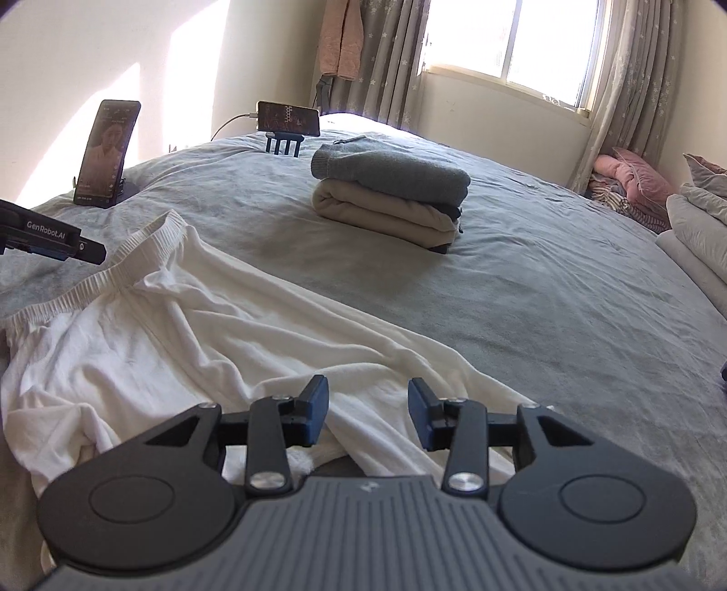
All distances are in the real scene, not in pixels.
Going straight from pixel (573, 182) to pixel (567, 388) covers 2.394 metres.
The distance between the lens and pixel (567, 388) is 0.244 metres.
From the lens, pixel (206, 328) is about 0.217 metres away.
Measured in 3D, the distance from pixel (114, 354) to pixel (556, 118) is 2.685 metres.
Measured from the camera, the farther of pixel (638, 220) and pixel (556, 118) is pixel (556, 118).
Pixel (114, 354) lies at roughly 0.179 metres from the camera.
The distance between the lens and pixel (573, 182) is 2.003 metres.
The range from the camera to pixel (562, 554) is 0.035 metres.
